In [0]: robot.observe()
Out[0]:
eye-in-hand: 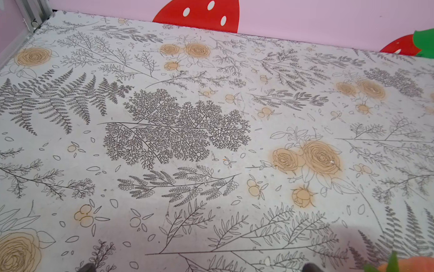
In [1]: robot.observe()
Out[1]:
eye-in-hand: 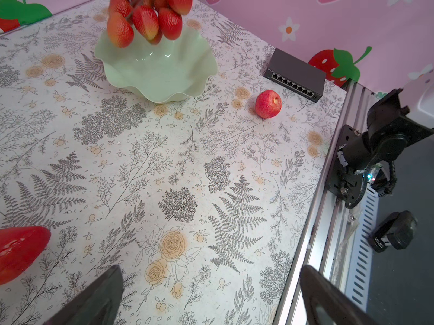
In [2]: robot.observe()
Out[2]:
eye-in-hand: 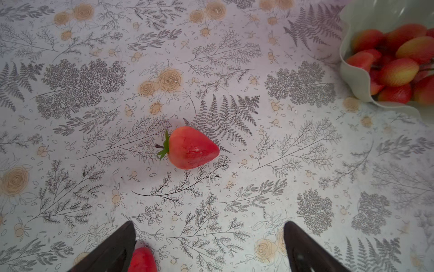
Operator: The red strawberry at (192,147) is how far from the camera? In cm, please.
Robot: Looks like 19.8 cm.
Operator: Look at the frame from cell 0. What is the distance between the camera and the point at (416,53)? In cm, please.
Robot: About 44.4 cm from the camera.
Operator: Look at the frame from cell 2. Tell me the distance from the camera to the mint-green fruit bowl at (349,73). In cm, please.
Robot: Roughly 23.7 cm from the viewpoint.
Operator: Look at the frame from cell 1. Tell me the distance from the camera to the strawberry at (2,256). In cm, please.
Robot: Maybe 19.2 cm.
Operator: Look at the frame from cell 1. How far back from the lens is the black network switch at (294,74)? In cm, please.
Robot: The depth is 49.3 cm.
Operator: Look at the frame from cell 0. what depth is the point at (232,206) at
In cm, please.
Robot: Estimated at 18.2 cm.
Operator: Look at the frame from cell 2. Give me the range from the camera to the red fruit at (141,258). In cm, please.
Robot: Roughly 19.8 cm from the viewpoint.
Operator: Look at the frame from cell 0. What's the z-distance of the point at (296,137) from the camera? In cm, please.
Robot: I'd estimate 24.5 cm.
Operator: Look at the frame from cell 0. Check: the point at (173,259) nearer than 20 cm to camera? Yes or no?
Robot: Yes
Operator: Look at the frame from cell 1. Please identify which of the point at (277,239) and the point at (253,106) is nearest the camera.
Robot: It's the point at (277,239).
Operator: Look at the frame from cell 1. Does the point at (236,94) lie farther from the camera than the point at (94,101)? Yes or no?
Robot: Yes
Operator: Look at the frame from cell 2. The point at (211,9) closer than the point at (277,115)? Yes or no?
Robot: No
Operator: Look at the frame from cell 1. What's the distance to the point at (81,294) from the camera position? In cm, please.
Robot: Depth: 7.0 cm.
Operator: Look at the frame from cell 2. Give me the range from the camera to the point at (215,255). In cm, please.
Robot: Roughly 22.0 cm from the viewpoint.
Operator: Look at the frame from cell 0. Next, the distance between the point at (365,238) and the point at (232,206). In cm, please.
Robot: I'd say 11.6 cm.
